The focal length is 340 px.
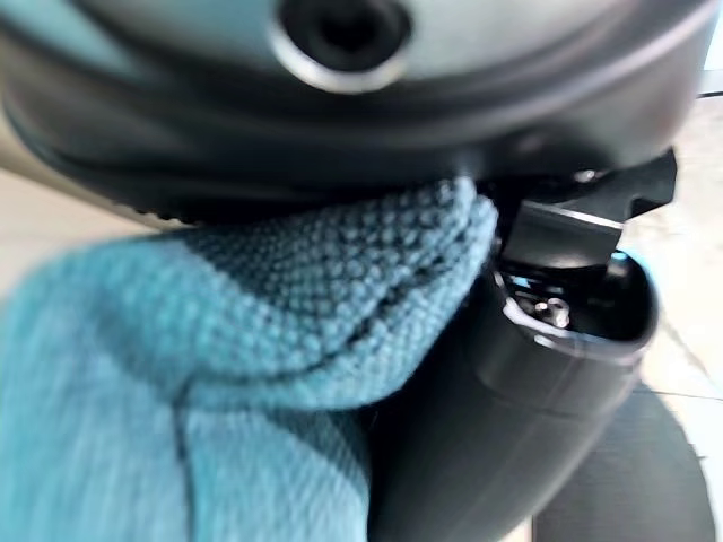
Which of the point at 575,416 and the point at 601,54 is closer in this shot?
the point at 601,54

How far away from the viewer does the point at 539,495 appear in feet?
0.241

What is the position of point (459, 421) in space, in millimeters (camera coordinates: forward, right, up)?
(67, 16, -27)

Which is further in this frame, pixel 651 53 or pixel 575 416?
pixel 575 416

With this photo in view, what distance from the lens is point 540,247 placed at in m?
0.062

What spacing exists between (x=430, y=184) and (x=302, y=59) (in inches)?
0.97

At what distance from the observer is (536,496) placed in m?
0.073

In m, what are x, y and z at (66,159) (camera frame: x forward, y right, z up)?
(0.063, -0.057, 0.023)

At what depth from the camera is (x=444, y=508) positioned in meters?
0.074

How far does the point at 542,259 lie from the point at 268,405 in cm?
5.7

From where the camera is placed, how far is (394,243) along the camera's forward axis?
0.055m

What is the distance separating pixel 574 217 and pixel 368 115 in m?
0.038

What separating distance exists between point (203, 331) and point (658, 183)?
0.086 metres

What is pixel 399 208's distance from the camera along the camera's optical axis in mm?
55

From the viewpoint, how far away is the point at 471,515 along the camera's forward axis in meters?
0.074

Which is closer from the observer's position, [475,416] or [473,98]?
[473,98]

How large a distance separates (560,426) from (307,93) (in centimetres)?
7.0

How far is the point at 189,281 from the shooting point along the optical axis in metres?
0.061

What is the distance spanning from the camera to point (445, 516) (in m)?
0.075

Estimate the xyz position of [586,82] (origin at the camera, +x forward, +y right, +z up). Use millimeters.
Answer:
(42, 25, 25)
